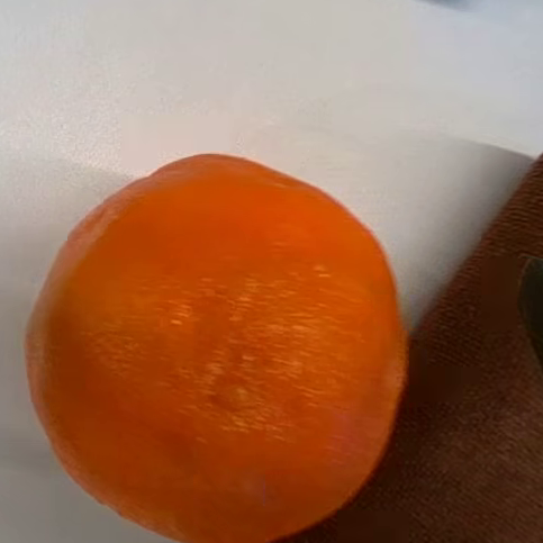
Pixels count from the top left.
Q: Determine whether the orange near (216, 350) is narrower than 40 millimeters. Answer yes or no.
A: No.
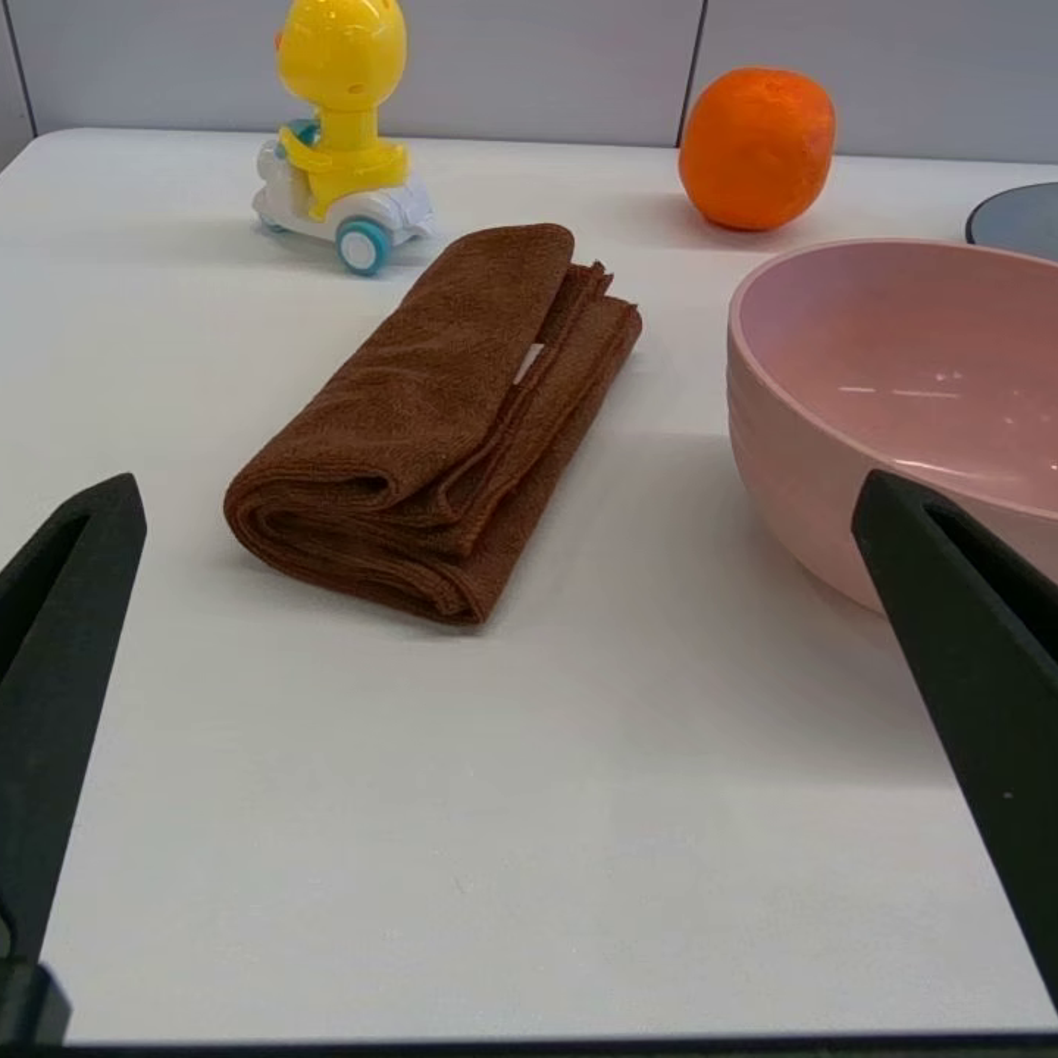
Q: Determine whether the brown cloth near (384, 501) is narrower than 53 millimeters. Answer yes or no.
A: No.
